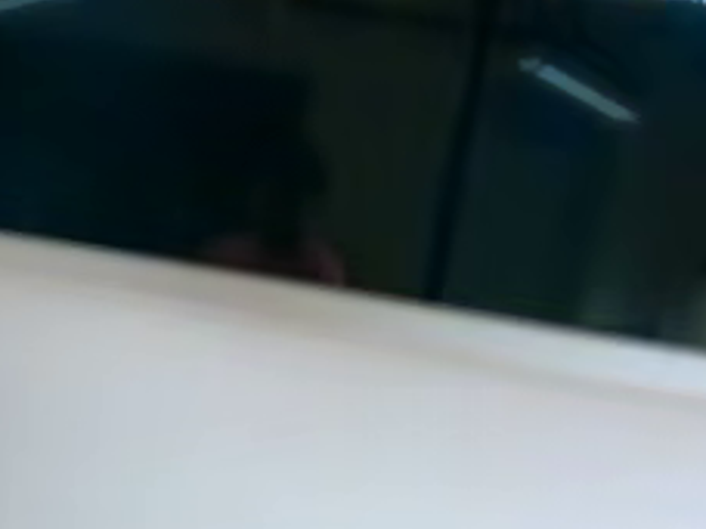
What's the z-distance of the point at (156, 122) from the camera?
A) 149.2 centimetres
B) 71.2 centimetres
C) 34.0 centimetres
B
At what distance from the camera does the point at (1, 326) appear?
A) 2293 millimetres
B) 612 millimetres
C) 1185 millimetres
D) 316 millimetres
B
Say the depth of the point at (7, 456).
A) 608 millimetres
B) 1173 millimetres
A
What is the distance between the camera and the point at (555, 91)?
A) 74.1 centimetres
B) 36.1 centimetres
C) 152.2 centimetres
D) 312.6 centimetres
A
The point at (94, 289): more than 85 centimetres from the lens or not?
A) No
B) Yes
A
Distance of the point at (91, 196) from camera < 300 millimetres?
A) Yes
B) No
B
